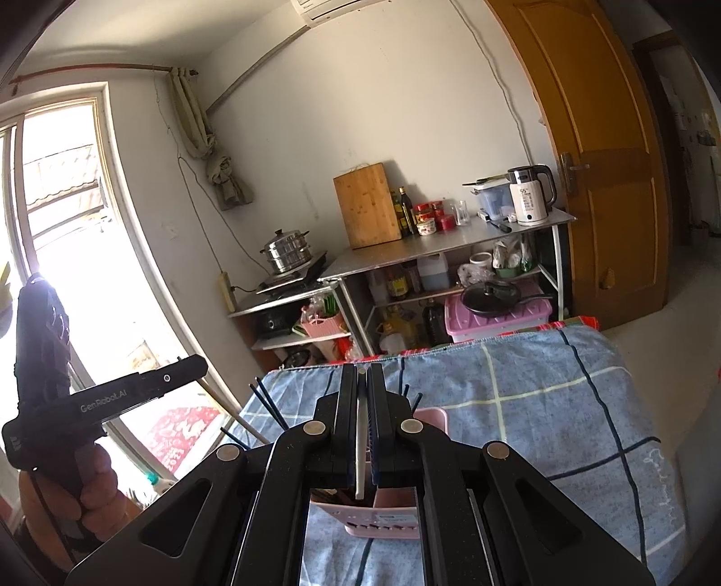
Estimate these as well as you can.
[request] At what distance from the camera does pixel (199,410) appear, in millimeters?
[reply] approx. 1910mm
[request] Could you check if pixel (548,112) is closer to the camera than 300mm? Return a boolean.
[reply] false
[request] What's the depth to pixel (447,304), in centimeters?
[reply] approx. 147.1cm
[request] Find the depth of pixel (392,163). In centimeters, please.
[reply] approx. 139.7cm
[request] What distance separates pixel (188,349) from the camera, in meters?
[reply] approx. 1.306m
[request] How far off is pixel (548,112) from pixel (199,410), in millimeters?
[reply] approx. 2971mm
